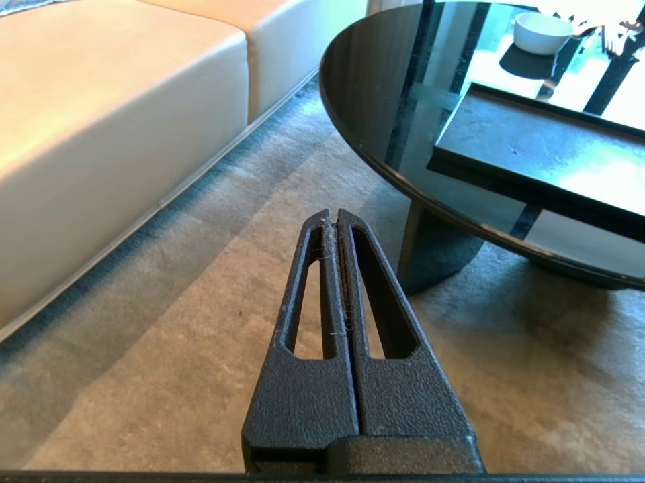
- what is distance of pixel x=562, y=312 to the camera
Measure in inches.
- 41 inches.
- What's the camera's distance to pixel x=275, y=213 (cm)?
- 119 centimeters.
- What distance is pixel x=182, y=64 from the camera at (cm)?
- 87 centimeters.
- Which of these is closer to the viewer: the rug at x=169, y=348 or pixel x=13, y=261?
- Pixel x=13, y=261.
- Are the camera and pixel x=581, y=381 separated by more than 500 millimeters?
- Yes.
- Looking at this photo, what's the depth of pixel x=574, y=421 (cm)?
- 85 centimeters.
